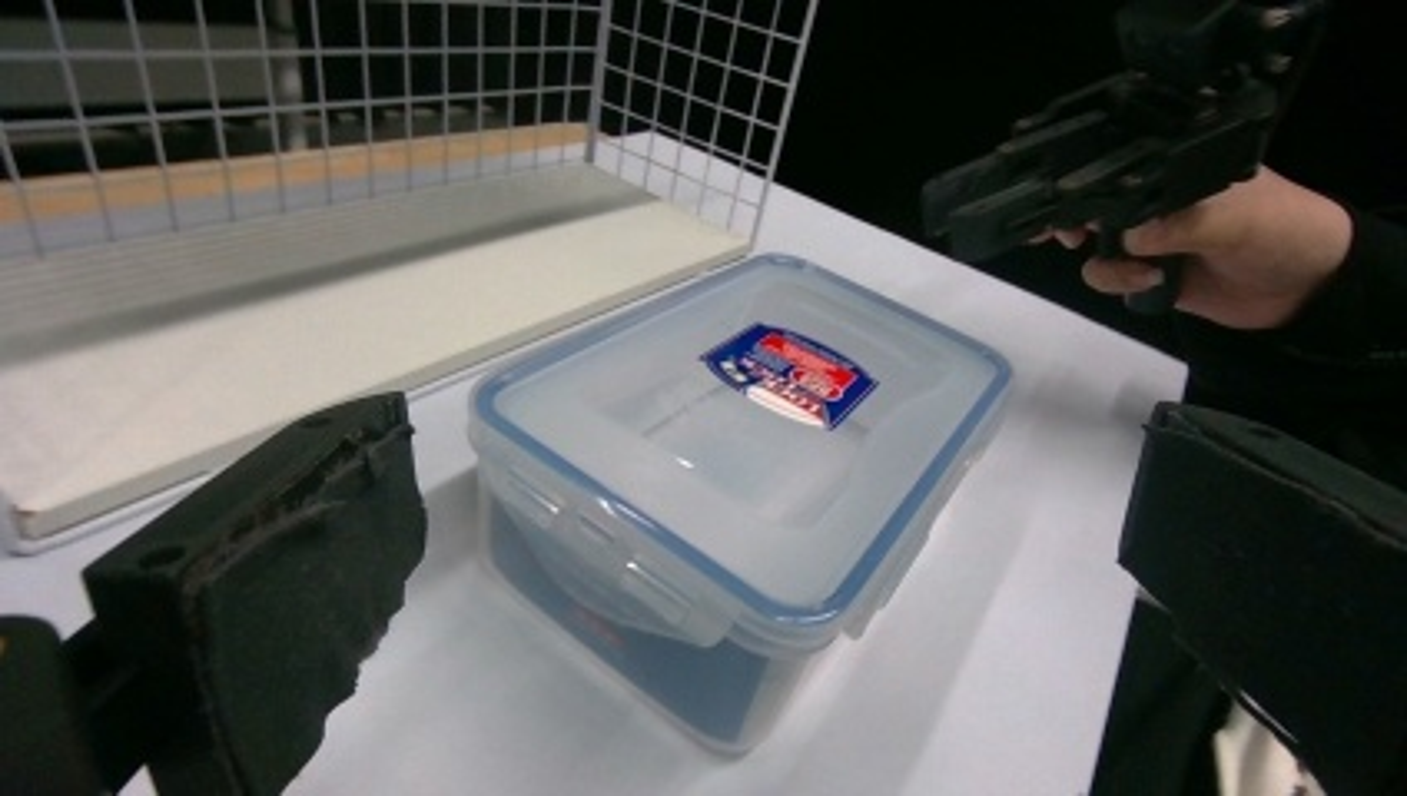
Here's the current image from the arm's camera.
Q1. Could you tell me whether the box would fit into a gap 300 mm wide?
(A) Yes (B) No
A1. (A)

